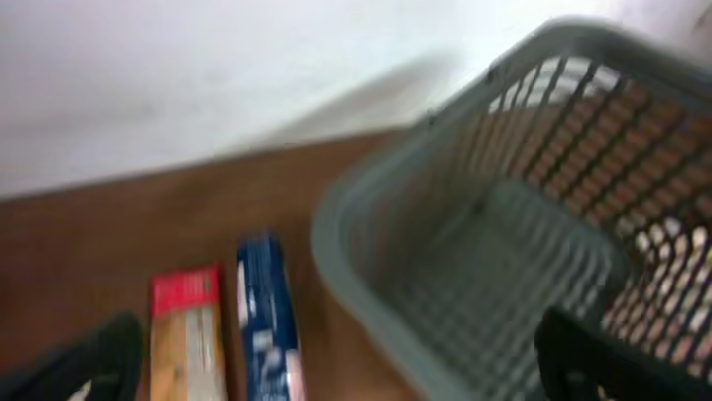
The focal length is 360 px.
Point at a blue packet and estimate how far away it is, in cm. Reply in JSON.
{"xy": [265, 315], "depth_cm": 43.6}
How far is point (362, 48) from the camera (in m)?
0.532
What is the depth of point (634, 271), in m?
0.504
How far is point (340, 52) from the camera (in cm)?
52.9
